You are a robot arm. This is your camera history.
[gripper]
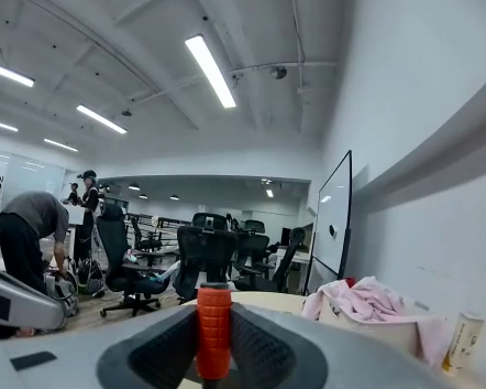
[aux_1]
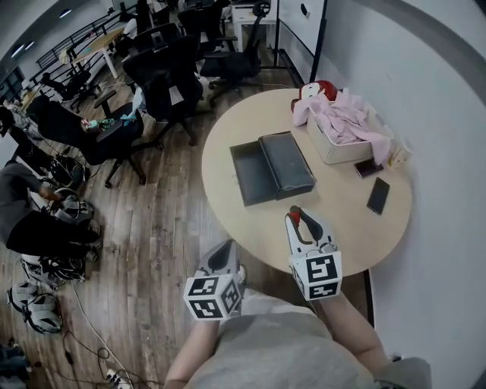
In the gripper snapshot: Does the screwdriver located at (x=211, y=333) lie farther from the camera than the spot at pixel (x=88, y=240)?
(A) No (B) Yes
(A) No
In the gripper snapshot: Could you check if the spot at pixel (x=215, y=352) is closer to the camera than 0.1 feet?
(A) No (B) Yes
(A) No
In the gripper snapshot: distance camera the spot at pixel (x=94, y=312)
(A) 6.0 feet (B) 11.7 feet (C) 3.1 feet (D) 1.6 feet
(C) 3.1 feet
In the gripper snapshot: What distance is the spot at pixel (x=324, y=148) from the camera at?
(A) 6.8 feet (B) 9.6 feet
(B) 9.6 feet
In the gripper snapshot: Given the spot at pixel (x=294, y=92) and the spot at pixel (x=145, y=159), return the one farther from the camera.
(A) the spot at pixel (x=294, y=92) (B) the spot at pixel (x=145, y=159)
(B) the spot at pixel (x=145, y=159)
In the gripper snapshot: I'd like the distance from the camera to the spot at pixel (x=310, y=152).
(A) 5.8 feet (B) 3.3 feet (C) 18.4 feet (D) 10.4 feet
(D) 10.4 feet
